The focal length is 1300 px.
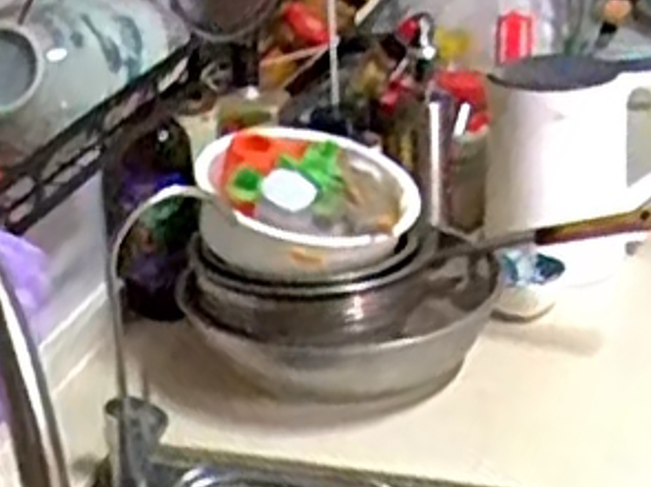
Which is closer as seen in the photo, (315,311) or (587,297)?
(315,311)

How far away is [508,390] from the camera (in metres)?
1.258

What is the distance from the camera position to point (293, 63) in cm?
141.6

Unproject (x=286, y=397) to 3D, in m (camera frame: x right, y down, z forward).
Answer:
(-0.035, 0.136, 1.157)

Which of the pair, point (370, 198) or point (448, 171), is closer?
point (370, 198)

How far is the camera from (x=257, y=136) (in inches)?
49.37

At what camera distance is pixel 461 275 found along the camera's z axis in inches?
53.37

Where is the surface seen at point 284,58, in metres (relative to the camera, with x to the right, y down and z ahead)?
(-0.045, -0.201, 1.411)

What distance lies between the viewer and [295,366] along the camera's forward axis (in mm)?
1137

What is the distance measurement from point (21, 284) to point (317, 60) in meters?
0.760

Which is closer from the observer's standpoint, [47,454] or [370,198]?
[47,454]

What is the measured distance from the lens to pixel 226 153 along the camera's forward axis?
121.3 cm

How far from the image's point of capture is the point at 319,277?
116.7 centimetres

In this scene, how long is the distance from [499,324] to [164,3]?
451 mm

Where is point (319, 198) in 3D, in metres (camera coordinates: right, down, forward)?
(-0.005, -0.041, 1.187)

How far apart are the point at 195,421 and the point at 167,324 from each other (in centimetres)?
18.4

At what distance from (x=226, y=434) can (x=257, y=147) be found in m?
0.271

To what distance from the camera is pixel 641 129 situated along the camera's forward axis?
1383mm

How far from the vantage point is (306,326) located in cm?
118.8

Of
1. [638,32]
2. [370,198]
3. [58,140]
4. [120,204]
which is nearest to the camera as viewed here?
[58,140]

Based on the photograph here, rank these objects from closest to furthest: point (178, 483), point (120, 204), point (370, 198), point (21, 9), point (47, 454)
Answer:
point (47, 454)
point (21, 9)
point (178, 483)
point (370, 198)
point (120, 204)

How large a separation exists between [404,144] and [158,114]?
0.940 ft

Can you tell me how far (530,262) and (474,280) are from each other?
0.062m
